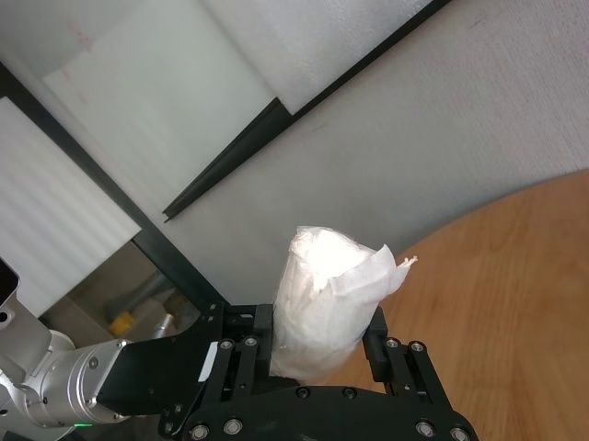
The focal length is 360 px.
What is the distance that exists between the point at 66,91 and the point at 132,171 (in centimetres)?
40.8

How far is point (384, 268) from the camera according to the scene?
143mm

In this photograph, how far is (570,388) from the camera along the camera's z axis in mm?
241

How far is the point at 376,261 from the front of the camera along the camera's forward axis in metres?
0.144

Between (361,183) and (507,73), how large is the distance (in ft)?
1.033

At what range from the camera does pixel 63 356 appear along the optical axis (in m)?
0.272

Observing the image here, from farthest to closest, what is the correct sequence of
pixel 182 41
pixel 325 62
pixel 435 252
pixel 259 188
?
pixel 259 188, pixel 182 41, pixel 325 62, pixel 435 252

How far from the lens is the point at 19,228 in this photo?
2.003 meters

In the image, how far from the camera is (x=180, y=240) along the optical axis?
1998 mm

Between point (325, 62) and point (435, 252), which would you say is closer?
point (435, 252)

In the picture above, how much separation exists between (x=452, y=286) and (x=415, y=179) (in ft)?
0.744

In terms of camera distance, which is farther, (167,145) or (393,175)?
(167,145)

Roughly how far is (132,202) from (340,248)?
2303 mm

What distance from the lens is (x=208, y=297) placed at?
2303mm

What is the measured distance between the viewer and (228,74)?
28.15 inches

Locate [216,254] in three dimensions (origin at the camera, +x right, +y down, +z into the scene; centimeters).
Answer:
(-36.2, 14.7, 169.5)

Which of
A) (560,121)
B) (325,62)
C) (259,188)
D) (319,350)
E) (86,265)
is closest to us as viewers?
(319,350)

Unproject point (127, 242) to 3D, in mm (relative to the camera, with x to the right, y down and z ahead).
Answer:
(-1112, 130, 2409)

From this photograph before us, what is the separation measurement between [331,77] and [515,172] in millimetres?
278

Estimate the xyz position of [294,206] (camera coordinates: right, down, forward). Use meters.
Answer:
(0.001, -0.040, 0.885)

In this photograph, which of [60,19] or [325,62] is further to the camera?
[60,19]

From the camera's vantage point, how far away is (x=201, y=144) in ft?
3.325

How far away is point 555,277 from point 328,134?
0.416 meters
